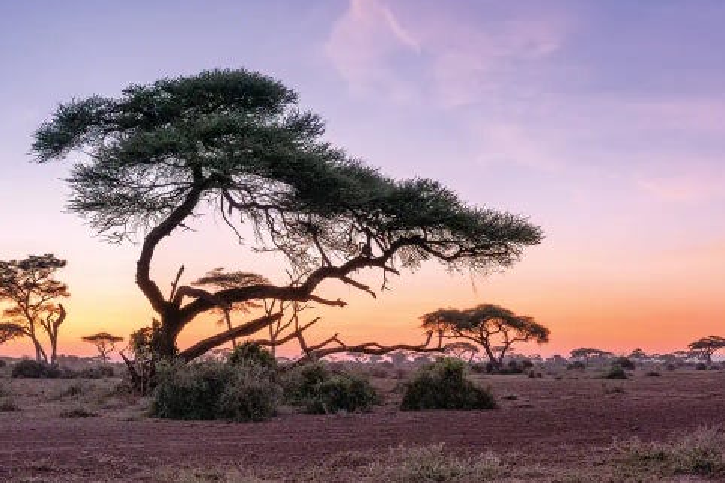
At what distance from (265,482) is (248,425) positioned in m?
6.86

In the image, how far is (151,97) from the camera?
25135mm

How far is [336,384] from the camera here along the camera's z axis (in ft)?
64.4

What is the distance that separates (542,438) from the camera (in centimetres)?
1320

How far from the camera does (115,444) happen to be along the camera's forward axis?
13083 millimetres

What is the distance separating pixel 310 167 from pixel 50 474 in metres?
13.7

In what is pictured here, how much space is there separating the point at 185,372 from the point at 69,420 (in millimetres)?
2300

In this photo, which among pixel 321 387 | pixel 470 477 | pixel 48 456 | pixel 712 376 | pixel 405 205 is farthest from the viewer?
pixel 712 376

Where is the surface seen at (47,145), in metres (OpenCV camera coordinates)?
(-8.39, -2.59, 25.38)

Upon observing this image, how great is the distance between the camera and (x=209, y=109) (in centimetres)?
2532

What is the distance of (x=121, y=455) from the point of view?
11.9 meters

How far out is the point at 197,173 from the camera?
23.2 meters

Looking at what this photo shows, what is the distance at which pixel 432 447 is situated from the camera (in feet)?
37.8

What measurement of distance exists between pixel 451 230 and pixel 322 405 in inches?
334

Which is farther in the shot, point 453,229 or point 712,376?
point 712,376

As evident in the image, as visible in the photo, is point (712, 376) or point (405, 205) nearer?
point (405, 205)

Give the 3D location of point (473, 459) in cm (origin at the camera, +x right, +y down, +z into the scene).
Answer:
(129, 252, 1082)

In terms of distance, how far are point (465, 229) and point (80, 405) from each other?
11.0 m

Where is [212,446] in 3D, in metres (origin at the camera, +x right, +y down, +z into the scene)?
(-2.02, 2.77, 12.94)

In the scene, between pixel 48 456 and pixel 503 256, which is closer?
pixel 48 456

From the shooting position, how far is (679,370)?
5133cm

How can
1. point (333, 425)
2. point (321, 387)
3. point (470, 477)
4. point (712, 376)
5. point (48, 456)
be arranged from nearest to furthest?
1. point (470, 477)
2. point (48, 456)
3. point (333, 425)
4. point (321, 387)
5. point (712, 376)

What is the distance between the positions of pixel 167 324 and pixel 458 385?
838 cm
